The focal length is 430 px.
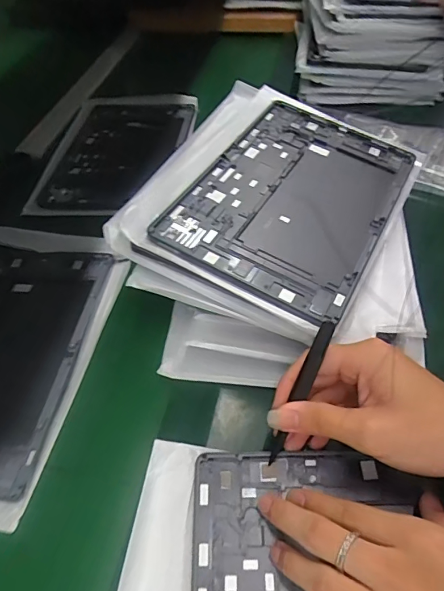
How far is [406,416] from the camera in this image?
26.8 cm

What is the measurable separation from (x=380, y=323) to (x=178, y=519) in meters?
0.211

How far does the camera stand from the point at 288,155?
1.434ft

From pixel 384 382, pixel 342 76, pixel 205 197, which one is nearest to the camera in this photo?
pixel 384 382

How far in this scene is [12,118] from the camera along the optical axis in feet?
3.488

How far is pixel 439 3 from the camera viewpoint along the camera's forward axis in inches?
19.05

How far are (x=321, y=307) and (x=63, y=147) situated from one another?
472mm

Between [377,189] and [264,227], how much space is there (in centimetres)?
12.9

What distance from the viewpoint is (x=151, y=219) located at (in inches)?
14.34

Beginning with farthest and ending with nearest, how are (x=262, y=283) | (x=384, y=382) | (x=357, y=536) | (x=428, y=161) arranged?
(x=428, y=161) > (x=262, y=283) > (x=384, y=382) > (x=357, y=536)

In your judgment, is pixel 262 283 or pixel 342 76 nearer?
pixel 262 283

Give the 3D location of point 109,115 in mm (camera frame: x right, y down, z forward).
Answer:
(-170, -270, 651)

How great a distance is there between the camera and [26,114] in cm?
106.2

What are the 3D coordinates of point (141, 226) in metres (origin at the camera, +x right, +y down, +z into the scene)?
(-0.066, -0.057, 0.355)

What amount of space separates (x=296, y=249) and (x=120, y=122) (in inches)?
16.18

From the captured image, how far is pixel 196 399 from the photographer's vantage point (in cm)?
35.5

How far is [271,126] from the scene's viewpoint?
454 mm

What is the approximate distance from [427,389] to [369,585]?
0.119 meters

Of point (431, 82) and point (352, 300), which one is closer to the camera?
point (352, 300)

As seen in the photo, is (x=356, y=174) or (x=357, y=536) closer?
(x=357, y=536)

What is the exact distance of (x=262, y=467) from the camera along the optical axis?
0.316 meters

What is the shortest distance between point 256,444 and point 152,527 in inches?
3.68

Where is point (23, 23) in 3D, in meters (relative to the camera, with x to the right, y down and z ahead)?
(-0.414, -0.569, 0.903)
